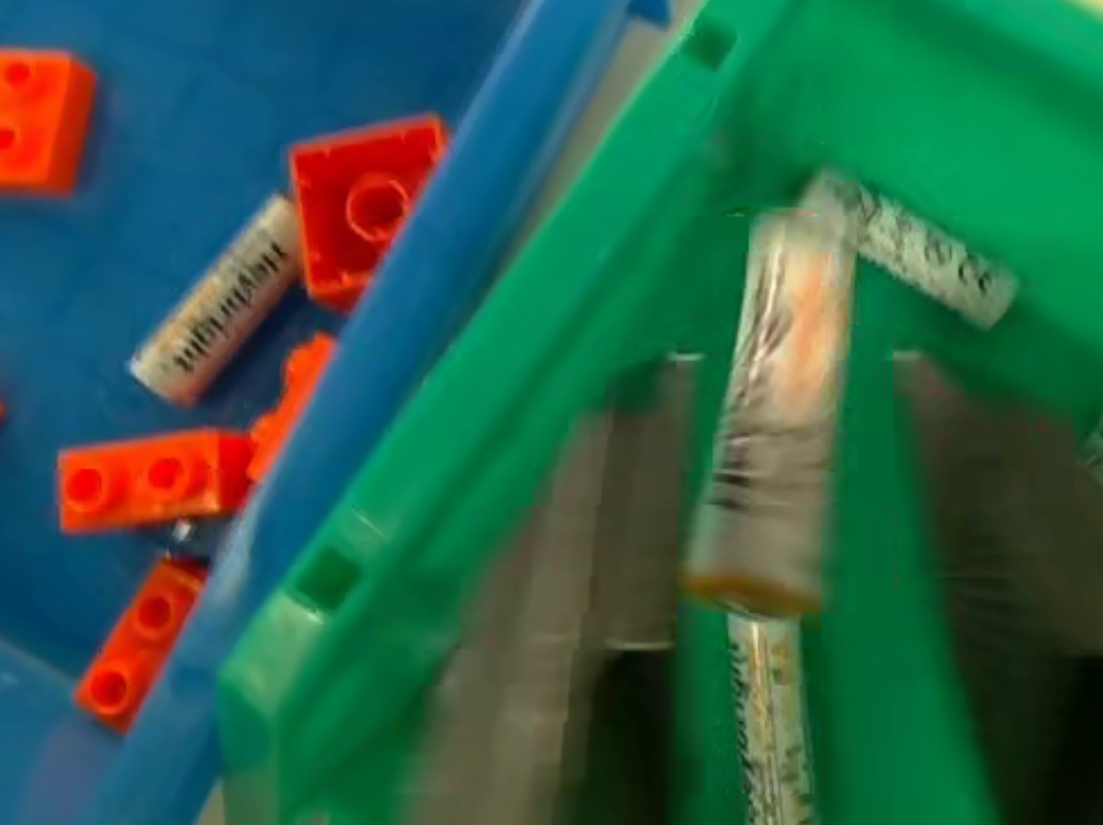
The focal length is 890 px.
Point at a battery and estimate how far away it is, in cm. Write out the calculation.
Pixel: (192, 346)
Edge pixels: (154, 391), (296, 221)
Apparent span = √((296 − 154)² + (391 − 221)²) = 222 px
Physical span ≈ 4.6 cm
Distance from the camera = focal length × physical span / apparent span = 890 × 4.6 / 222 = 18.4 cm
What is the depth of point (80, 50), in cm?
21.1
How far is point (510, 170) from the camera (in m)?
0.14
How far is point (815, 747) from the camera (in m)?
0.17
